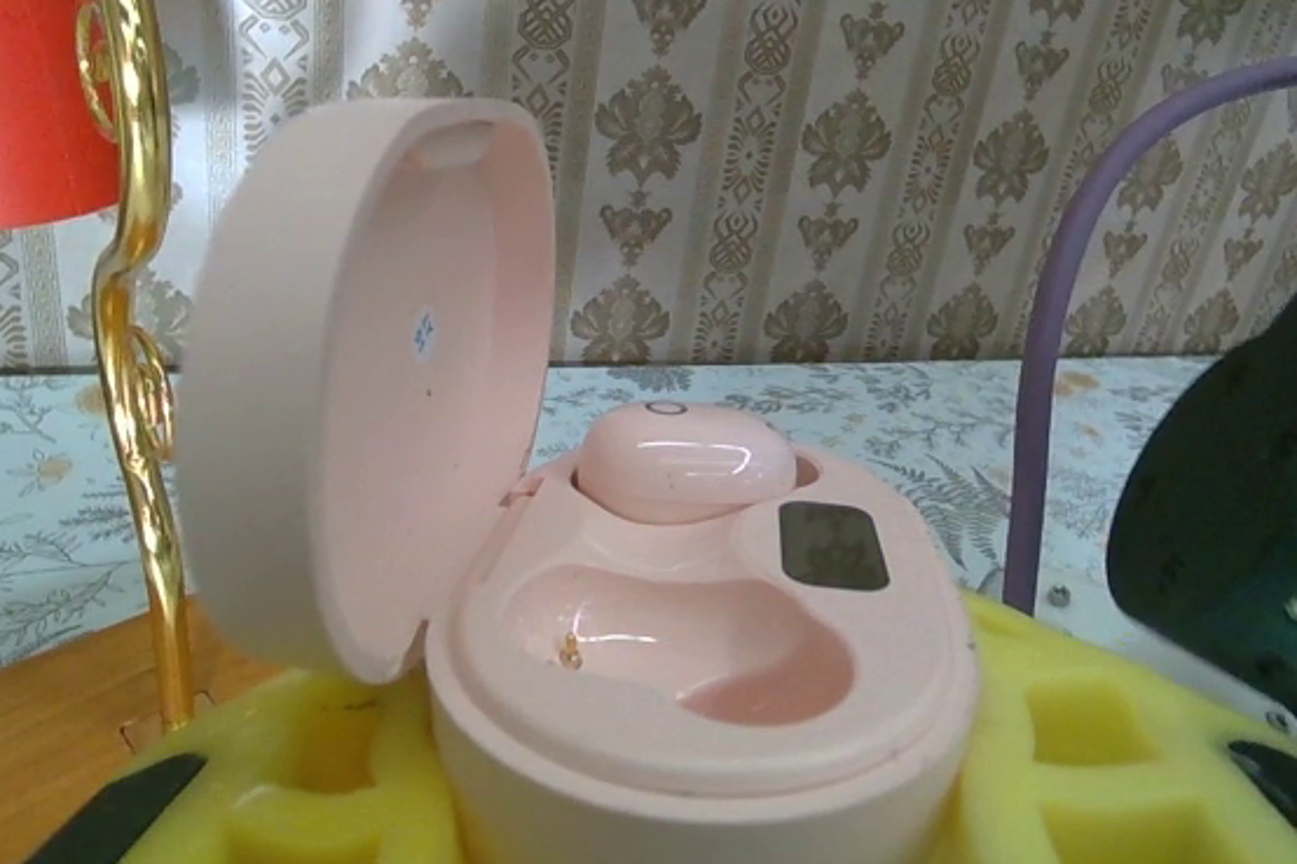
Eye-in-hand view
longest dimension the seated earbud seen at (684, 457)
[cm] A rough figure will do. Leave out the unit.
2
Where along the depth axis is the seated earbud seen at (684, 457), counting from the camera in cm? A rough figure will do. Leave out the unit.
8
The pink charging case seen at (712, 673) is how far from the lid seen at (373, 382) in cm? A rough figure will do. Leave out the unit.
3
